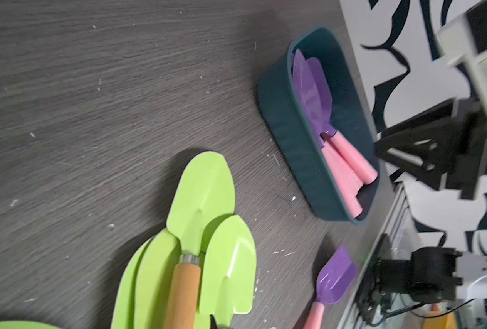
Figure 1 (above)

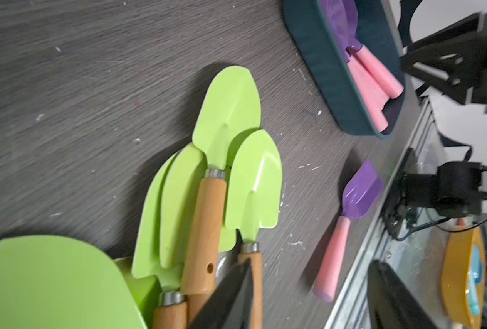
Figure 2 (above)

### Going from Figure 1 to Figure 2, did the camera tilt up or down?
Down

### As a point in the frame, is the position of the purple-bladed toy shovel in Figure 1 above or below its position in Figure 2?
Below

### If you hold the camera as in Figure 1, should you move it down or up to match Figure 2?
Down

